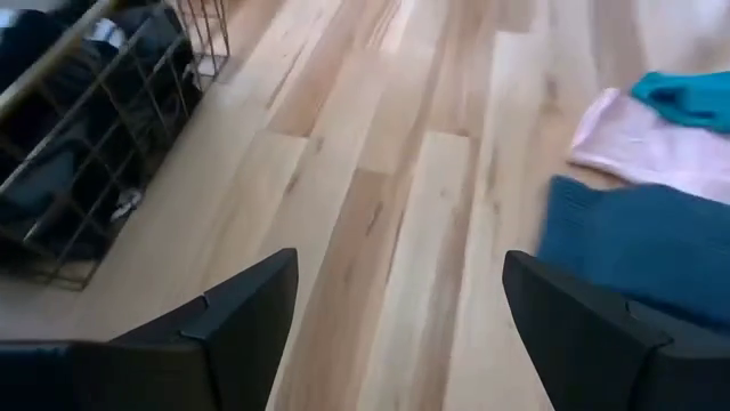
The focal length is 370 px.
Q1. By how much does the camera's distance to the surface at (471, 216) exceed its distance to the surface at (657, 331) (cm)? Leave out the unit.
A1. 19.6

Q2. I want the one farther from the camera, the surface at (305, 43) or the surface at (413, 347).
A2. surface at (305, 43)

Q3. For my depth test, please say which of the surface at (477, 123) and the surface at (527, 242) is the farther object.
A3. surface at (477, 123)

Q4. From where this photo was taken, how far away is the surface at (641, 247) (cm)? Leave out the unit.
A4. 21.3

